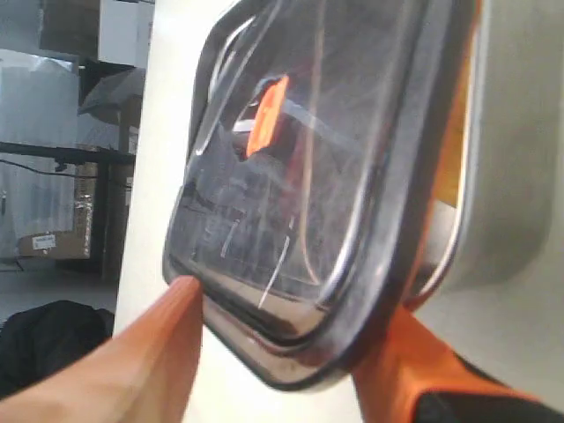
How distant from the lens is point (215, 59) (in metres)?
0.285

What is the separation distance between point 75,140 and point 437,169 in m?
1.822

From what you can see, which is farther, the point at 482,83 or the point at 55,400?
the point at 482,83

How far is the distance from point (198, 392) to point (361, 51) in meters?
0.367

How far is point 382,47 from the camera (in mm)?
110

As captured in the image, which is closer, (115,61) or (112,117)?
(115,61)

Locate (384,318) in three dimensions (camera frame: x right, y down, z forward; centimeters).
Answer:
(2.1, 2.6, 9.0)

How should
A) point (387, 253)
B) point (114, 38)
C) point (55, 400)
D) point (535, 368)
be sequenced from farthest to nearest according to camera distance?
point (114, 38), point (535, 368), point (387, 253), point (55, 400)

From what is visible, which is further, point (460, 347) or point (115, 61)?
point (115, 61)

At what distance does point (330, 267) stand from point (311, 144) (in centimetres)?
4.0

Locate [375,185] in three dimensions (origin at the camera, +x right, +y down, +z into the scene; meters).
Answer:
(0.021, -0.002, 0.098)

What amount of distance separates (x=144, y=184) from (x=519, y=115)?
605mm

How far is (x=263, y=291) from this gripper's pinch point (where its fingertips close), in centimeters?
1.0

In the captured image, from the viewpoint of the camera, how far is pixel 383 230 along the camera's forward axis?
0.093 m

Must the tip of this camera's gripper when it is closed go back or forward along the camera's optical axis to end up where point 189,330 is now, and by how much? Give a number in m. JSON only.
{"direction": "back", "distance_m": 0.018}

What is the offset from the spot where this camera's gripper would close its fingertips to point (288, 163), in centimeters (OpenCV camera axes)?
(0.3, -4.1, 1.8)

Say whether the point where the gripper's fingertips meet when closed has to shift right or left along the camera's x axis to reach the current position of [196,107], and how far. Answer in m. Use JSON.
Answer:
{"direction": "left", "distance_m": 0.056}

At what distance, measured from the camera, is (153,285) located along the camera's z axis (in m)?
0.560

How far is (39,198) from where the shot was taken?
1.632m

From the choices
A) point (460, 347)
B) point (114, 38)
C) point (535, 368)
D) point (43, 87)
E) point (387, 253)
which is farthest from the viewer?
point (43, 87)

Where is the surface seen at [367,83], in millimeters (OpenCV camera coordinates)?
(22, -28, 111)

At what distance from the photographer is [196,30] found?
508mm

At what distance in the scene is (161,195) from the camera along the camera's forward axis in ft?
1.869

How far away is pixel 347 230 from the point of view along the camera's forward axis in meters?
0.103

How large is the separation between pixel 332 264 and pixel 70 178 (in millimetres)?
1763

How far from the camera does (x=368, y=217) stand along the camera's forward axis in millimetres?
98

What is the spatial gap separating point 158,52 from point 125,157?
32.11 inches
